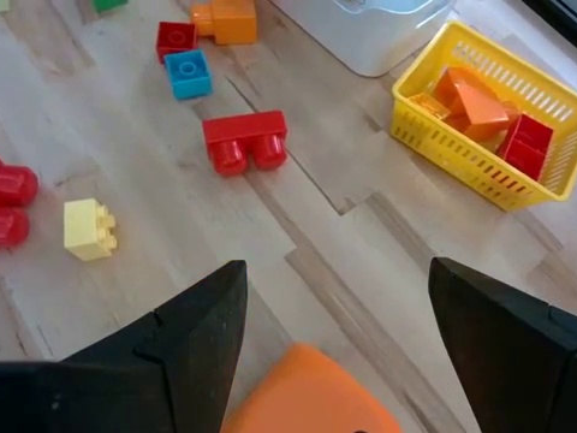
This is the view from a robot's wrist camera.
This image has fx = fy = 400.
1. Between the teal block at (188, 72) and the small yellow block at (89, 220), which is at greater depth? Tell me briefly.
The teal block is further.
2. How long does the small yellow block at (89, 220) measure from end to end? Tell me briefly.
Around 0.04 m long.
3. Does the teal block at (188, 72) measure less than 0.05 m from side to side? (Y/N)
Y.
